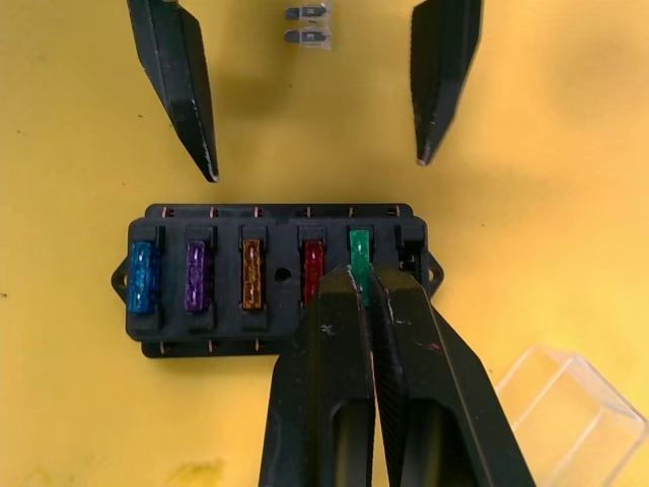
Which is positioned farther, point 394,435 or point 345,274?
point 345,274

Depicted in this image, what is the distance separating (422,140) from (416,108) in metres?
0.011

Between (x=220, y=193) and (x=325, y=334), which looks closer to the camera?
(x=325, y=334)

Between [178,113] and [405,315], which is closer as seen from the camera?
[405,315]

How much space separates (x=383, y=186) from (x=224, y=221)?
62 mm

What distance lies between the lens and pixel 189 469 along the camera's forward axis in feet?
0.432

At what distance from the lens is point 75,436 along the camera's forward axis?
129 mm

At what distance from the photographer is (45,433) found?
12.9 centimetres

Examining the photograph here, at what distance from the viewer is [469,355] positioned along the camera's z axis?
0.066 m

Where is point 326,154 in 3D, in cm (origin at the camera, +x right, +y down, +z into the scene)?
(0.1, -3.3, 15.1)

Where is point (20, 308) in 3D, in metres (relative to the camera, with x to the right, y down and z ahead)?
(-0.102, 0.022, 0.132)

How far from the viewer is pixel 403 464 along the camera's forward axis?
6.2 centimetres

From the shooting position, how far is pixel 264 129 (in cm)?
14.9

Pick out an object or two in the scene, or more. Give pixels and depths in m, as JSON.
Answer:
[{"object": "small grey fuse", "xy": [307, 25], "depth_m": 0.154}]

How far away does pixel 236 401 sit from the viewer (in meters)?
0.137

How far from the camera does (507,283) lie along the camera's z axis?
5.95 inches

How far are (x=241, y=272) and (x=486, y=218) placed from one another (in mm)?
95

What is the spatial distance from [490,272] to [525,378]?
4.1 cm
